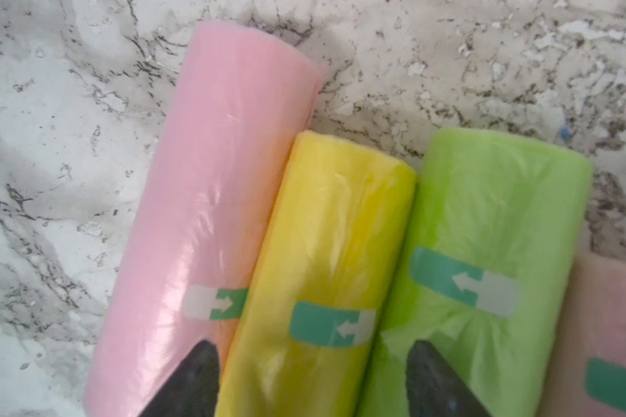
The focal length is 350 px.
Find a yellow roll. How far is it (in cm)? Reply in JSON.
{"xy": [320, 232], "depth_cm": 10.2}
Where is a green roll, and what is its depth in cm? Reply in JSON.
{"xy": [492, 205], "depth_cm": 9.8}
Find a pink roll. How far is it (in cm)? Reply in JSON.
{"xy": [213, 177], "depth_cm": 11.5}
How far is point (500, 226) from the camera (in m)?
0.096
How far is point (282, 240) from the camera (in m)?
0.107
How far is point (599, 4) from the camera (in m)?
0.139
